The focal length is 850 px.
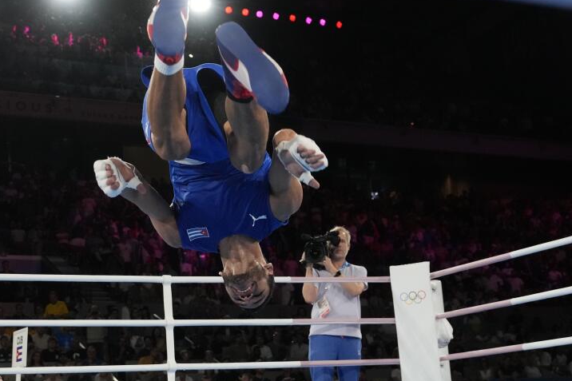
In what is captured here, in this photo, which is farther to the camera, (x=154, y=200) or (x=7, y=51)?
(x=7, y=51)

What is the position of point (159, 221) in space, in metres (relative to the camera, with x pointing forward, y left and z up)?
(3.94, 0.59, -0.15)

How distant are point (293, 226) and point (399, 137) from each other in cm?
330

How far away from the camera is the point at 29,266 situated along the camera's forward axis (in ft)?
40.5

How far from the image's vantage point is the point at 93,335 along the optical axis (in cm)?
1026

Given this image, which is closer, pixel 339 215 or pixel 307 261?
pixel 307 261

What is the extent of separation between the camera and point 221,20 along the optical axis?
14.9 metres

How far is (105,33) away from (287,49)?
405 cm

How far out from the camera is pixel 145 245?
12.6 meters

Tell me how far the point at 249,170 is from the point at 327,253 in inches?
50.6

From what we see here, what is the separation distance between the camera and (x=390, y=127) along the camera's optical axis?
54.2 ft

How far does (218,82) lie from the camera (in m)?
3.72

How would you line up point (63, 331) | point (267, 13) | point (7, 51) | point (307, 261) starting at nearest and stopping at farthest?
point (307, 261), point (63, 331), point (7, 51), point (267, 13)

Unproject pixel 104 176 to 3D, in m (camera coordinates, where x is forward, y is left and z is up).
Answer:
(3.57, 0.77, 0.06)

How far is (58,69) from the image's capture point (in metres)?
13.9

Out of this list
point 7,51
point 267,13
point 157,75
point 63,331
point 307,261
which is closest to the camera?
point 157,75

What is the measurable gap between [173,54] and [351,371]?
8.22 feet

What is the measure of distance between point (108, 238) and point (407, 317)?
27.0ft

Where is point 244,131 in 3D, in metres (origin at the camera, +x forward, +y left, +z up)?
(3.44, 0.17, 0.24)

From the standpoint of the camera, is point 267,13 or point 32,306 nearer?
point 32,306

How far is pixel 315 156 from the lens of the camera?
3.25m

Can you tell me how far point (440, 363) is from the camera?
4.88 metres

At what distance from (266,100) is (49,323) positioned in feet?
6.75
